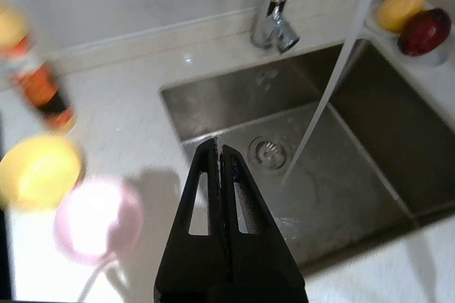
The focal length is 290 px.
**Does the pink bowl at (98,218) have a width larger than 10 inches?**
No

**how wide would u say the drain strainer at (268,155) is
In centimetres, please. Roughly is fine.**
10 centimetres

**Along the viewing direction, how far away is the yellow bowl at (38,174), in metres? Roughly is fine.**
0.46 metres

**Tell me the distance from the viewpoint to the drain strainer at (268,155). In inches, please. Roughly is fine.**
29 inches

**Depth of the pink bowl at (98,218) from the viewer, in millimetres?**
436 millimetres

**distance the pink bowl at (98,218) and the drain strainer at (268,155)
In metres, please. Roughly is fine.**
0.47 metres

